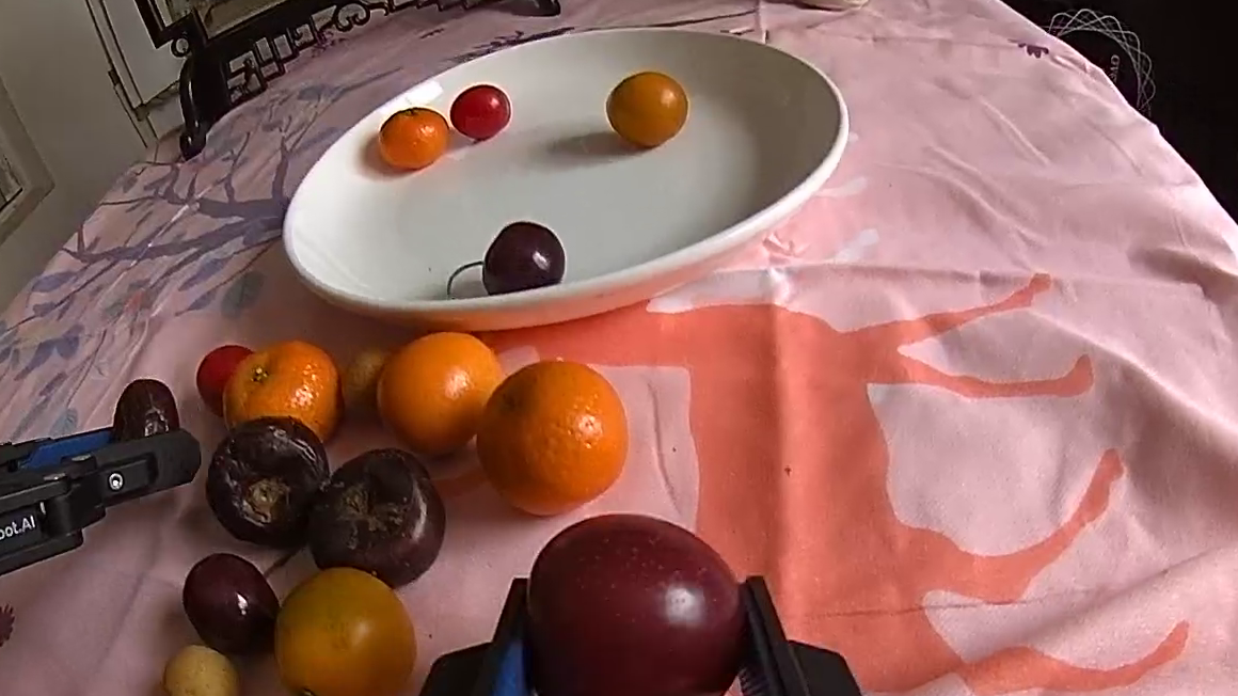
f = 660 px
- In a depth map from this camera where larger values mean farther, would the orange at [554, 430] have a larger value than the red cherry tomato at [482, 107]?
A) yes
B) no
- B
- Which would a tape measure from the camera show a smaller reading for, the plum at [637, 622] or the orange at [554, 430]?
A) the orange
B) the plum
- B
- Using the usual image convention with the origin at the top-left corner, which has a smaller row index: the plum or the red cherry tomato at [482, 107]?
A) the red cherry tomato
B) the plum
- A
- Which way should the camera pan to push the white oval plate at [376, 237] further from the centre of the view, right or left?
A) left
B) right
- B
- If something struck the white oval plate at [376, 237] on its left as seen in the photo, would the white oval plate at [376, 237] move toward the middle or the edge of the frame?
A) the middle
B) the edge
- A
